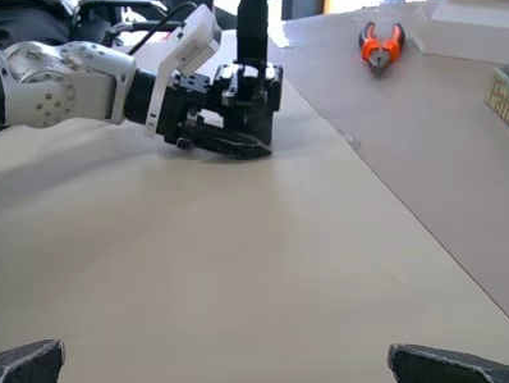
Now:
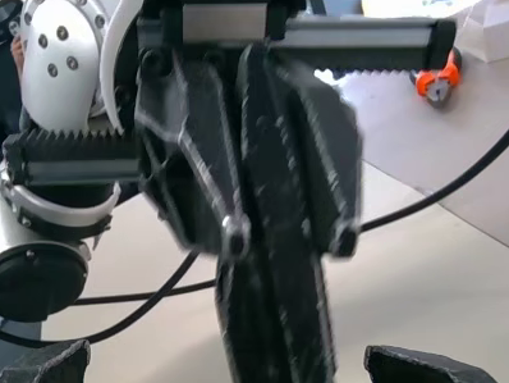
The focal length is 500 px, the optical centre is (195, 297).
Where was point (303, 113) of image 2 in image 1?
moved
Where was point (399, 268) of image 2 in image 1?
[308, 187]
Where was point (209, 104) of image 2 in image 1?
moved
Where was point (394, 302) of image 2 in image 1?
[297, 211]
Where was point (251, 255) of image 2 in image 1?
moved
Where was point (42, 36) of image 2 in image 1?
out of view
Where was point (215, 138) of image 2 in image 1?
moved
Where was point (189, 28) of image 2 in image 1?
out of view
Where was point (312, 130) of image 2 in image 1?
moved
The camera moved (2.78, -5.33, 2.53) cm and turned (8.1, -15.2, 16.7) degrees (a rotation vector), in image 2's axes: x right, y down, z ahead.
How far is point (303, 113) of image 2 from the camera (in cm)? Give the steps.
Match in image 1: it moved, so can't triangulate
Depth ~ 8.9 cm
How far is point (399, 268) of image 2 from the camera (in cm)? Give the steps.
Match in image 1: (308, 187)
Lens distortion: small
Corrected for the turn = (308, 187) rotated by (-8.1, 15.2, -16.7) degrees = (423, 203)
Disparity in y = 203 - 268 = -65 px
Pixels from centre = 203 - 297 = -94 px
Depth = (focal length * move down - pixels from centre * move ahead) / disparity = (500 * (-5.33) - (-94) * 2.53) / (-65) = (-2665 - (-237.82)) / (-65) = -2427.18 / (-65) = 37.3 cm
